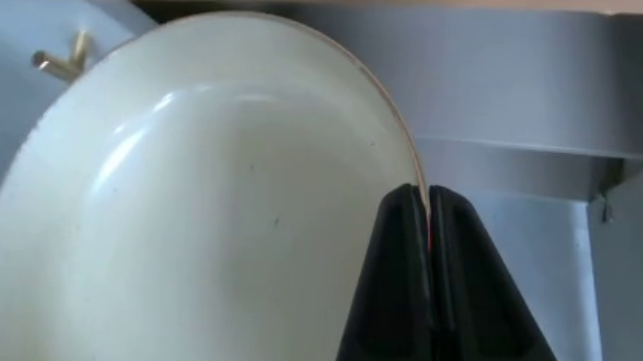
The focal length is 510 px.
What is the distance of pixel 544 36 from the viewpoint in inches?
21.00

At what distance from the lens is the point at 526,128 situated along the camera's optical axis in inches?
20.58

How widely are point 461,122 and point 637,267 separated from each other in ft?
0.876

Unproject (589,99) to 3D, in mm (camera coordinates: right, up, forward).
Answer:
(282, 86, 507)

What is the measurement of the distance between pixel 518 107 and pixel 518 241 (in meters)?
0.432

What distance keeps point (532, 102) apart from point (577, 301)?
49.1 centimetres

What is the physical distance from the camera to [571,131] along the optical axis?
508 millimetres

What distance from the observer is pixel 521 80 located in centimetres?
53.3

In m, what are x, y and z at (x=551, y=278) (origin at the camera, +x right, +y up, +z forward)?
(0.414, -0.176, 0.860)

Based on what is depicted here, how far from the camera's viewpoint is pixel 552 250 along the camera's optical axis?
86.6 cm

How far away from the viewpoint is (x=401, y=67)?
0.578 m

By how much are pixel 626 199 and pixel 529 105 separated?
19.0cm

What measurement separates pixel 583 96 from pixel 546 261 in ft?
1.468

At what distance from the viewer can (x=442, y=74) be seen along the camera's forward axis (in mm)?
561

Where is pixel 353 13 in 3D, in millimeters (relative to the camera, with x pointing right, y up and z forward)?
(40, 196, 610)

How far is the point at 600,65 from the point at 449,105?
0.163 metres

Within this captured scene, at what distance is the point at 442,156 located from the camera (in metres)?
0.820

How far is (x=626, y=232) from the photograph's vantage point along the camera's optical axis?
1.896 feet
